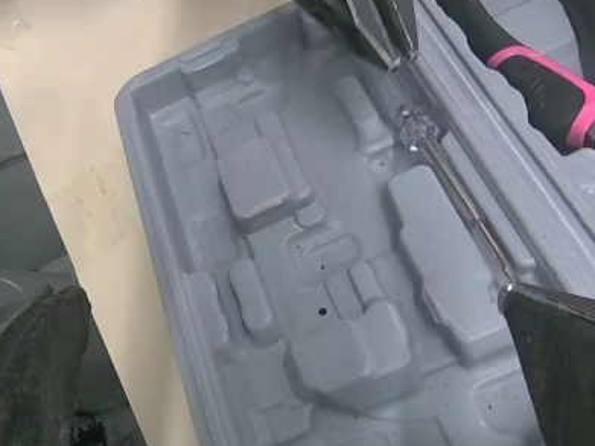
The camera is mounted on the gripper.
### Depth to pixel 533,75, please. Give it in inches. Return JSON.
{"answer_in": 8}

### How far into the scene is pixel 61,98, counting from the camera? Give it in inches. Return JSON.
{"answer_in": 12}

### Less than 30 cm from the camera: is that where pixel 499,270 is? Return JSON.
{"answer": true}

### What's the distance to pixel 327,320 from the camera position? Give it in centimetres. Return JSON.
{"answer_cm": 20}

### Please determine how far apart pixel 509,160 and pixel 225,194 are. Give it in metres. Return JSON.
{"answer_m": 0.10}

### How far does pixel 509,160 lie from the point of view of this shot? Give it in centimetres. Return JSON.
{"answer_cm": 19}

